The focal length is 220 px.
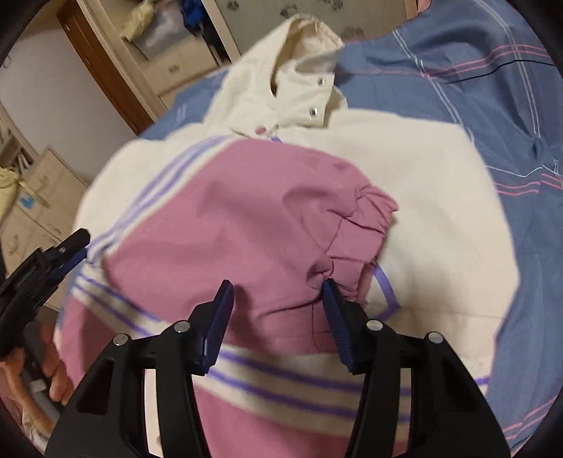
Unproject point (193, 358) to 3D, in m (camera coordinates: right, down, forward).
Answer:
(-0.030, 0.045, 0.062)

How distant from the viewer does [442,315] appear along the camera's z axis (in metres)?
0.10

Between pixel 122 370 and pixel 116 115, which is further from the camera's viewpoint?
pixel 116 115

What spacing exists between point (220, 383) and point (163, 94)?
133.7 centimetres

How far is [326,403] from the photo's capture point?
0.347ft

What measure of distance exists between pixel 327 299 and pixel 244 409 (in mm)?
105

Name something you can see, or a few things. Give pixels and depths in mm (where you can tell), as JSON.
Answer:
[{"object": "bedspread", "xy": [475, 78]}, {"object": "jacket", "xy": [422, 197], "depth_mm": 140}]

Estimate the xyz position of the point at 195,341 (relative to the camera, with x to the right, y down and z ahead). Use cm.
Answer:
(-3.1, 4.2, 6.9)

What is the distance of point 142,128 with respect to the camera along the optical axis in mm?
1649

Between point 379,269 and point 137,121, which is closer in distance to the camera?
point 379,269

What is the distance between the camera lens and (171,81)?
0.85 m

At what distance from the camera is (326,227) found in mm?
124

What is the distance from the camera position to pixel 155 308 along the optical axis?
0.492 feet

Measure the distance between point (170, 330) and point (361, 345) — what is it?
72 millimetres

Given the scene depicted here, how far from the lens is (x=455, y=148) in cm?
14.6

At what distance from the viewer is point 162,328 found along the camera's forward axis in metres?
0.16

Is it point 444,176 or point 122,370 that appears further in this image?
point 444,176

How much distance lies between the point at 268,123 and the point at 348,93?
0.18 metres
